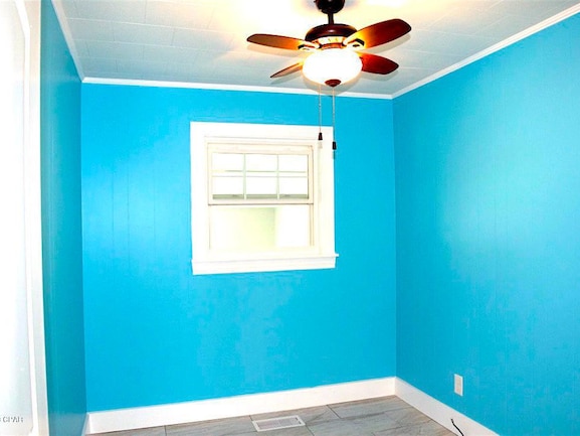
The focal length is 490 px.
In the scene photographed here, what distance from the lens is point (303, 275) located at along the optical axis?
393cm

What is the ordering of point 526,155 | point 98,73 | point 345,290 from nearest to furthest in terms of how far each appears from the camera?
point 526,155
point 98,73
point 345,290

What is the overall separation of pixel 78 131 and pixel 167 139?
60 centimetres

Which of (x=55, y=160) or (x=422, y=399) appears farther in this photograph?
(x=422, y=399)

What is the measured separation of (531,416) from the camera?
2.75 meters

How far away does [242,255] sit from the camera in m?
3.82

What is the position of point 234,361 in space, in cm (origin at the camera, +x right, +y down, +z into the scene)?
(-43, 111, 378)

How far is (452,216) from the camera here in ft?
11.1

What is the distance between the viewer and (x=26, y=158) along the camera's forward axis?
4.24 feet

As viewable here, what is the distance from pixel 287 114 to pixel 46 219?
7.68ft

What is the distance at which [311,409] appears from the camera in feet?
12.7

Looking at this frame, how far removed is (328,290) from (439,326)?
3.02 ft

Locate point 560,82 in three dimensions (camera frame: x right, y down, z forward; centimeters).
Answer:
(141, -71, 253)

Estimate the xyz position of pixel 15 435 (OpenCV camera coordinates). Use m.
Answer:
(-0.59, 0.47, 1.07)

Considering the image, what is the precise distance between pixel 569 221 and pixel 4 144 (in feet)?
8.19

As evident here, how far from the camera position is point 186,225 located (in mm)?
3684

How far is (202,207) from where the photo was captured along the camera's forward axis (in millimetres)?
3708

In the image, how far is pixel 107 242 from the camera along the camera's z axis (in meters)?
3.52

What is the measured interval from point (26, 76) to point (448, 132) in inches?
112

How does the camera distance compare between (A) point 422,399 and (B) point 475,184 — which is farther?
(A) point 422,399

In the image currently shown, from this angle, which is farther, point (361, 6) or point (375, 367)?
point (375, 367)

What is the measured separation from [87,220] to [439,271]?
2.54 m

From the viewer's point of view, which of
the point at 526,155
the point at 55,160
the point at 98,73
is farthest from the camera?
the point at 98,73
